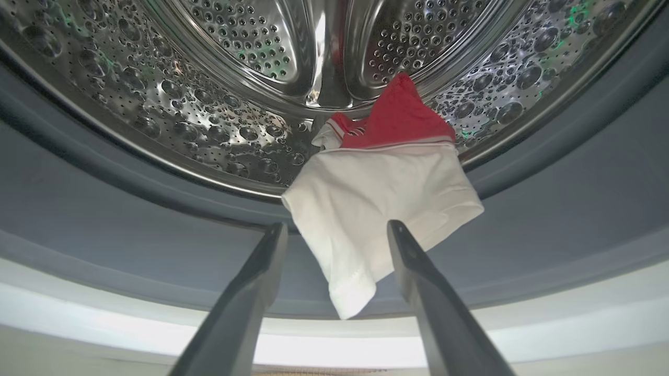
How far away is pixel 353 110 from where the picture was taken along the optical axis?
1.378 feet
